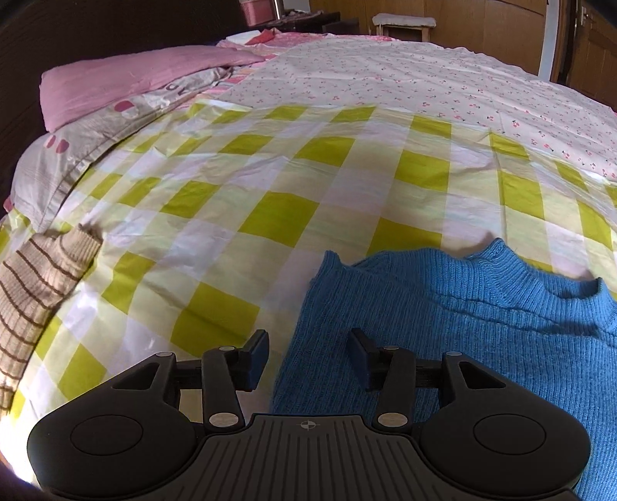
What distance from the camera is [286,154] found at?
0.316m

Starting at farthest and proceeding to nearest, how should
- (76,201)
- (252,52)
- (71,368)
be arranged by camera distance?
(252,52) > (76,201) > (71,368)

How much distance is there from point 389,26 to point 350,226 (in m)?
1.780

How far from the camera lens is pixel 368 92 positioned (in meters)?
0.441

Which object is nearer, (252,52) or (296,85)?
(296,85)

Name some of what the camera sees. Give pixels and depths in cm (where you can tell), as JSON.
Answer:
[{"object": "striped beige garment", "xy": [34, 293]}, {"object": "blue sweater", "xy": [443, 327], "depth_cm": 16.3}, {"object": "pink pillow", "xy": [135, 81], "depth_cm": 51.2}, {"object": "checked bedsheet", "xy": [270, 216], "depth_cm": 25.6}]

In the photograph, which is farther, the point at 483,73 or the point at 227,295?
the point at 483,73

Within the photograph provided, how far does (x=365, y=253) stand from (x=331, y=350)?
10.0 centimetres

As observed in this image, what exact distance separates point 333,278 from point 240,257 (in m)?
0.095

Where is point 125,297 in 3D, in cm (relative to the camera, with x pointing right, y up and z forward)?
(-16.7, -2.8, 22.4)

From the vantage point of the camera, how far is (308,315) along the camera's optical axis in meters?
0.159

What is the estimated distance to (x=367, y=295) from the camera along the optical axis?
169mm

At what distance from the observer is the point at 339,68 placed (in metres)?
0.563

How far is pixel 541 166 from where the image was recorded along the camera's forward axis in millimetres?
266

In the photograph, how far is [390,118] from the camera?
0.347 metres

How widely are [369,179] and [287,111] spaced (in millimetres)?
241

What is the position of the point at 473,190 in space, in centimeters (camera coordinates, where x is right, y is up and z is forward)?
(16.6, 7.6, 24.9)

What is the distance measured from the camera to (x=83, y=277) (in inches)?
10.47
